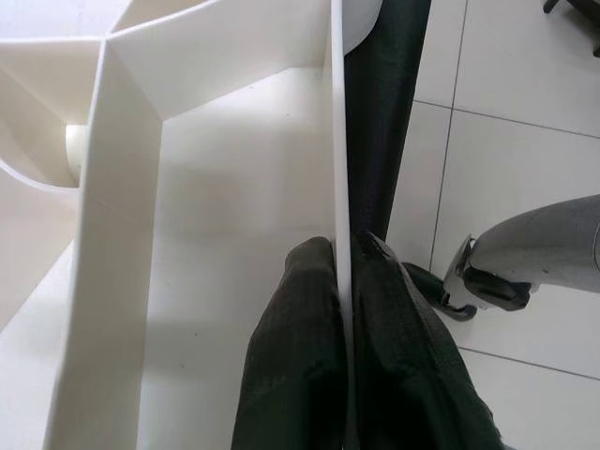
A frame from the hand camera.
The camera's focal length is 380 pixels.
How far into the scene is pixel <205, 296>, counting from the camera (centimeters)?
12.8
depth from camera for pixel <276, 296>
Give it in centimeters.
7.1
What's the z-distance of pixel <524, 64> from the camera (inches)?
36.1
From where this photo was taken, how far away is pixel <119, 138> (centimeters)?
13.2
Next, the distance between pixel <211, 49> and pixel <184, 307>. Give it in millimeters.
92
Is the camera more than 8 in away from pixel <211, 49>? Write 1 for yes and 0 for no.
0
